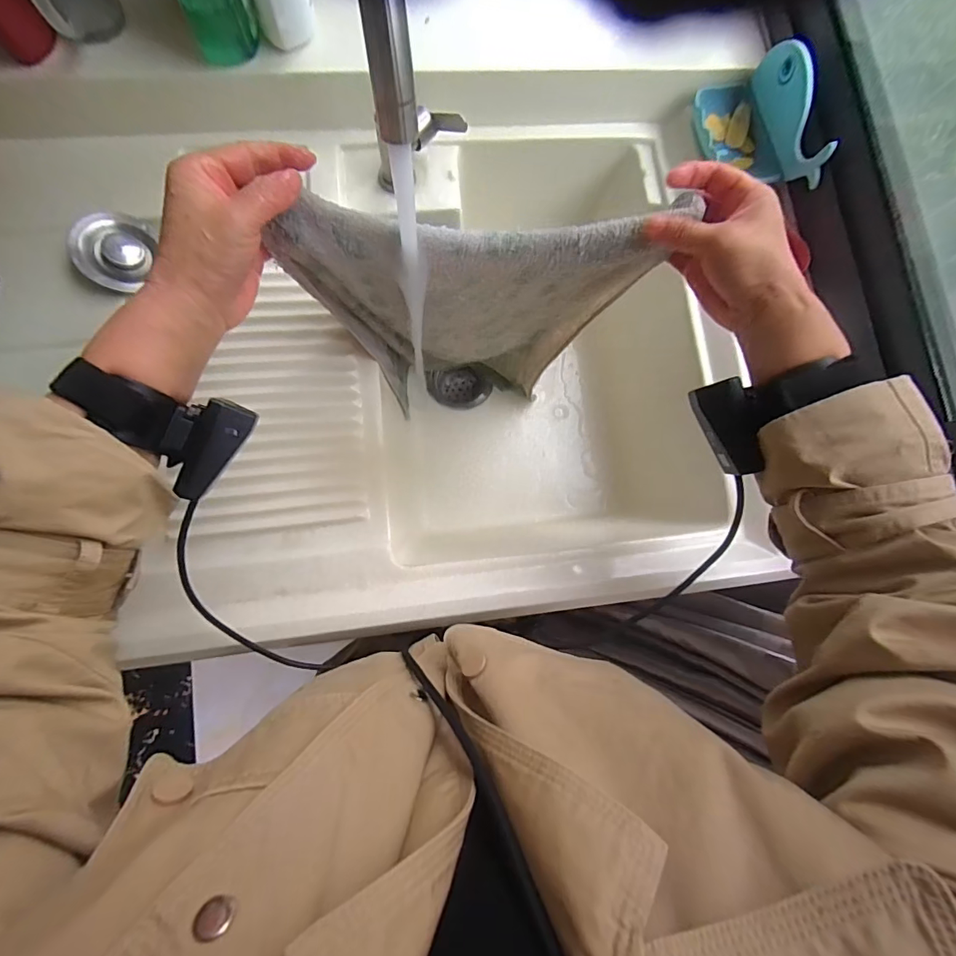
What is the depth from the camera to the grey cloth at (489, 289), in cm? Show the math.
Opposite edges: (266, 229), (664, 262)
Real span across the line of sight ≈ 43.3 cm
Span in pixels = √((664 − 266)² + (262 − 229)²) = 399 px
Focal length ≈ 450 px
Depth = focal length × real span ÷ span in pixels = 450 × 43.3 ÷ 399 = 48.8 cm
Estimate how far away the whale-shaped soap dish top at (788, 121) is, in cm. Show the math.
Opposite edges: (773, 46), (816, 188)
Real span across the line of sight ≈ 15.7 cm
Span in pixels = √((816 − 773)² + (188 − 46)²) = 148 px
Depth = focal length × real span ÷ span in pixels = 450 × 15.7 ÷ 148 = 47.7 cm
